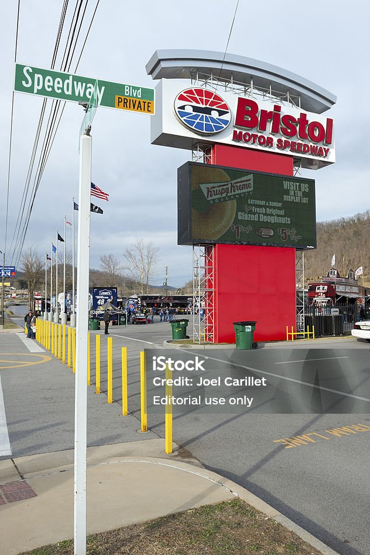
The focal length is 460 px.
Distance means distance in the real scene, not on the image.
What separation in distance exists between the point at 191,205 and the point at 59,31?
33.5 feet

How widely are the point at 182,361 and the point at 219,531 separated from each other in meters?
11.6

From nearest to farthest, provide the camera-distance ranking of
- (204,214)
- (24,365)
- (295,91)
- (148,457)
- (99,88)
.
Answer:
1. (99,88)
2. (148,457)
3. (24,365)
4. (204,214)
5. (295,91)

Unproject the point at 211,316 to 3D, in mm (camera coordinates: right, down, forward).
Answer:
(1241, 1799, 21251)

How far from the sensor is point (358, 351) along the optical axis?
1807 cm

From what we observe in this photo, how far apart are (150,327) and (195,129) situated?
20418 millimetres

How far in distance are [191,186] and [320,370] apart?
9.66 m

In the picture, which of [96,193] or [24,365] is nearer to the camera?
[24,365]

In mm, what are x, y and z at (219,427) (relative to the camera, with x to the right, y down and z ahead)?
(553, 2376, 7226)

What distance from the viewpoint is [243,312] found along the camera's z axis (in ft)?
68.8

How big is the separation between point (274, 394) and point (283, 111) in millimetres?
17651

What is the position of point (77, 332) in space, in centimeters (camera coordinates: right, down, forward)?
(-79, 40, 337)

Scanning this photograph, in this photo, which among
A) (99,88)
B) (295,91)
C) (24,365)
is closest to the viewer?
(99,88)

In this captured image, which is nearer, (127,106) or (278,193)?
(127,106)

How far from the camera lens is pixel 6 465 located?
5.57 meters

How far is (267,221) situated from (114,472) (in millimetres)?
17847

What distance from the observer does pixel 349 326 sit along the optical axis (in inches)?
1049

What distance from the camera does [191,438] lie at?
262 inches

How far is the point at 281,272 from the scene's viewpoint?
22.4 metres

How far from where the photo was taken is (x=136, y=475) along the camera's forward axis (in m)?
4.92

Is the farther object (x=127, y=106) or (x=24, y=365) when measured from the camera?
(x=24, y=365)

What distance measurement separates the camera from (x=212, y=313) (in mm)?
21112

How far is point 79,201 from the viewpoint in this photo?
340 cm
